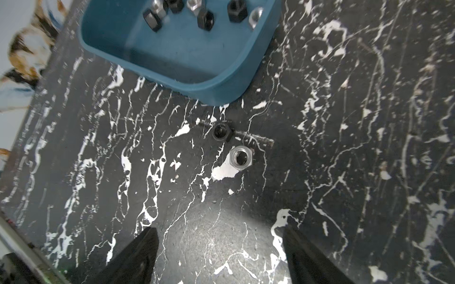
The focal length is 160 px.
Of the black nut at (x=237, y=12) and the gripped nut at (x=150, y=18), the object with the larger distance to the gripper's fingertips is the gripped nut.
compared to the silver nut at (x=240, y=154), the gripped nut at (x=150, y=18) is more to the left in this shot.
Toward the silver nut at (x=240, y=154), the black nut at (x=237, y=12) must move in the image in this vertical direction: down.
